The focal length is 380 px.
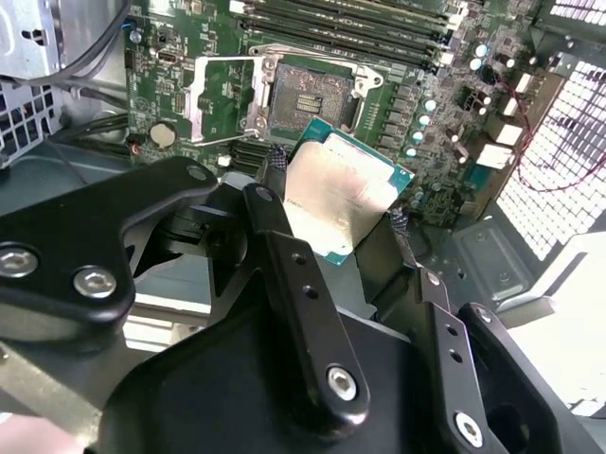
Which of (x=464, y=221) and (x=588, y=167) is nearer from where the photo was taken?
(x=588, y=167)

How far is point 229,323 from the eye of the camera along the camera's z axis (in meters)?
0.072

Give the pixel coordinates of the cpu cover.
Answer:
(201, 105)

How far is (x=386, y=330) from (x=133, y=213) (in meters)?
0.064

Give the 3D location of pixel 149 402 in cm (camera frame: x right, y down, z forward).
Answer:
(-2.2, 2.5, 5.3)

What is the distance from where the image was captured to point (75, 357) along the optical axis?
0.060 meters

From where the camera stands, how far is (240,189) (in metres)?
0.116

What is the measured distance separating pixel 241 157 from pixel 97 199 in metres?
0.249

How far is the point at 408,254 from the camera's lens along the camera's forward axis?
0.422ft

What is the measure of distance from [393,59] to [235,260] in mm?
230

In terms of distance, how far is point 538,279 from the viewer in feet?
0.751

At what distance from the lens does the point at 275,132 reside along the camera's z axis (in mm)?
310

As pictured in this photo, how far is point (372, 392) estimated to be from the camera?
7.2 cm

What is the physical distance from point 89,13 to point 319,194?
0.257 m

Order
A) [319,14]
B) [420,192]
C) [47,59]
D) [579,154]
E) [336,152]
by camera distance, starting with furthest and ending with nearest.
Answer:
[420,192] → [319,14] → [579,154] → [47,59] → [336,152]

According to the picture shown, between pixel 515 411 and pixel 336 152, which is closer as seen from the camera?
pixel 515 411

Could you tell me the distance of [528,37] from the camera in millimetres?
266

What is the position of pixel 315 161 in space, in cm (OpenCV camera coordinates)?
(0.5, -2.3, 13.5)
